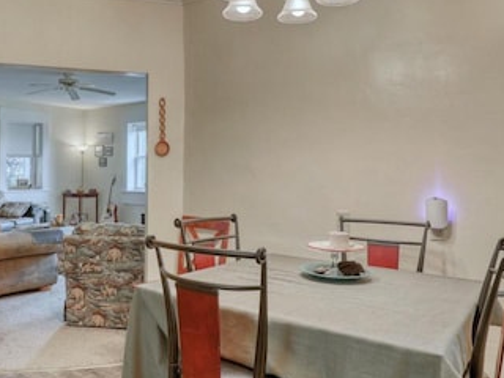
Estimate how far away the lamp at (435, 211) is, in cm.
231.6
